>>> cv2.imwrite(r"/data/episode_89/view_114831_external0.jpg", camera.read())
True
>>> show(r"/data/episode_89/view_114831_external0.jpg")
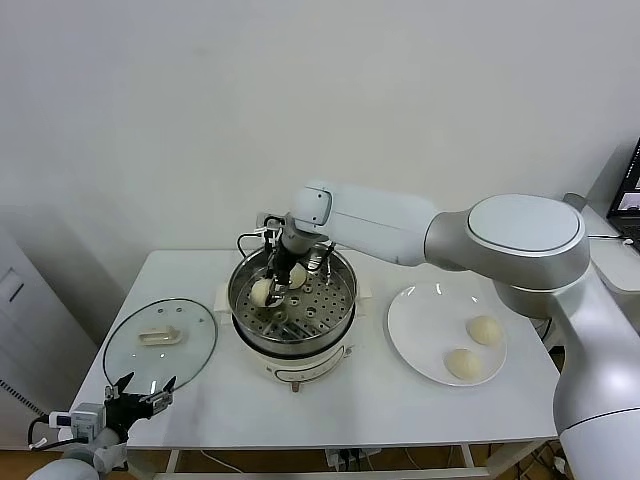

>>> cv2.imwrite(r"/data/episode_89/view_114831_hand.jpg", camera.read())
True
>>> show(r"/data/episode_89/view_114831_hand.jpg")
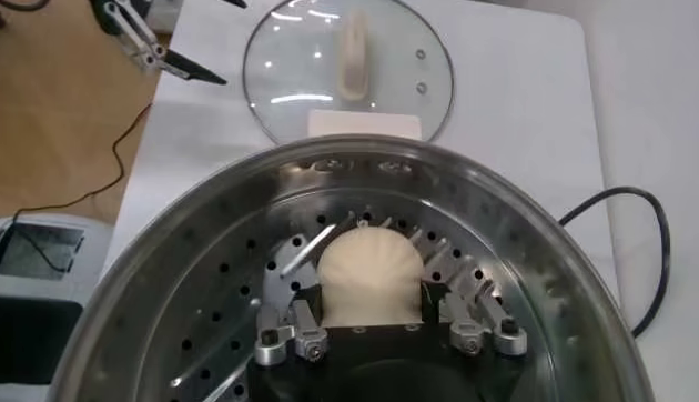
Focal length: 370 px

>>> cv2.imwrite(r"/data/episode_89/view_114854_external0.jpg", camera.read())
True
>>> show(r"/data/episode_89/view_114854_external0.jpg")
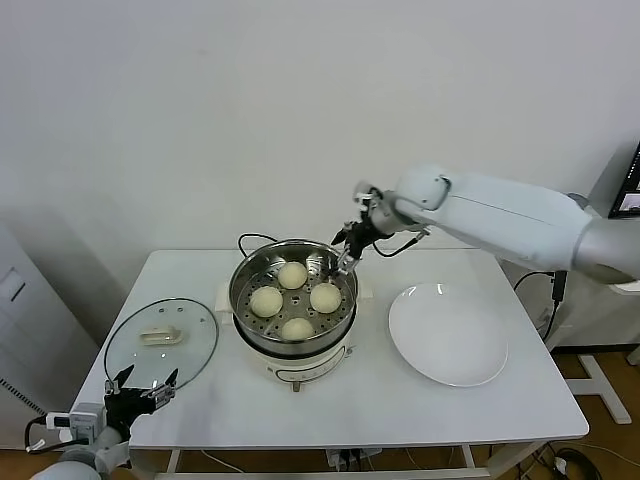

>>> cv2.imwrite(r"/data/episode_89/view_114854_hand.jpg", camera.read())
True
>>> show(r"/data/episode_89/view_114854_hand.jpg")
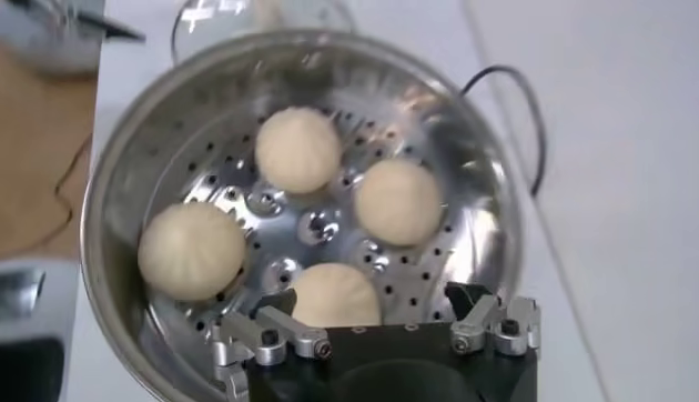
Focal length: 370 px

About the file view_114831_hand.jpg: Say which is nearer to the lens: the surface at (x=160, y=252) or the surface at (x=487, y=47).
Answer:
The surface at (x=160, y=252).
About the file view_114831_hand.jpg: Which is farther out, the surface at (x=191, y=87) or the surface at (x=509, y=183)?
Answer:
The surface at (x=191, y=87).
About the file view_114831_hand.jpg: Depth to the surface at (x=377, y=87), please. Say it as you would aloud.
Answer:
Nineteen inches.
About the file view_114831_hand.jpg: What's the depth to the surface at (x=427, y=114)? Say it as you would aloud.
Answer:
Nineteen inches.
